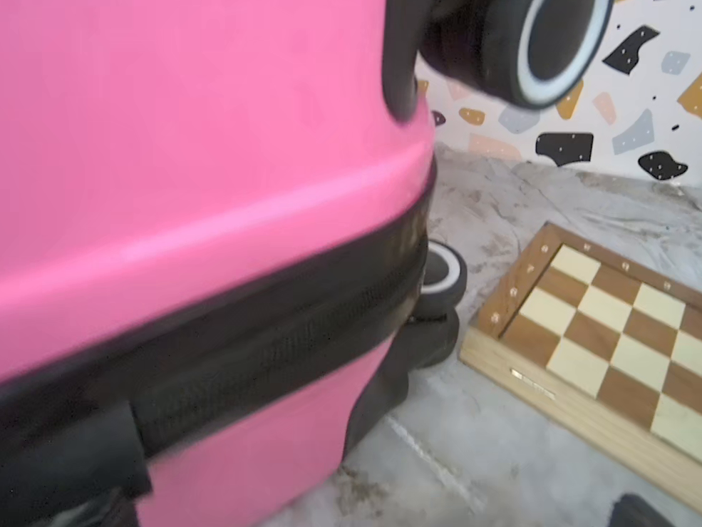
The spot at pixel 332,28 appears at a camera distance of 0.10 m.
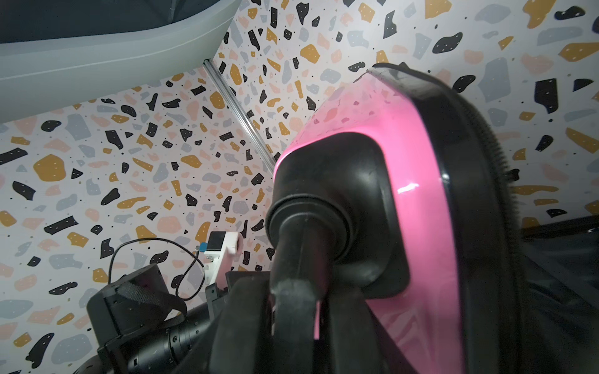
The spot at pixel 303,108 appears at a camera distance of 0.67 m.
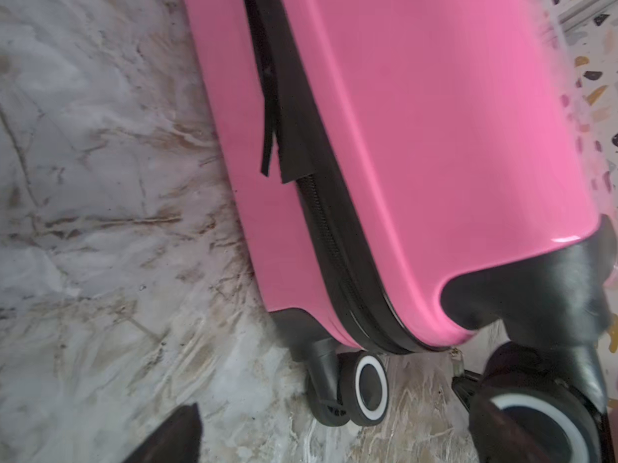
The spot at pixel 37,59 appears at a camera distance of 0.23 m.
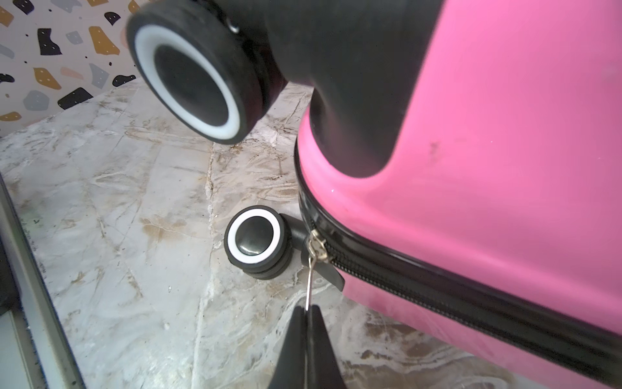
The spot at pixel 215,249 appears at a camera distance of 0.23 m.
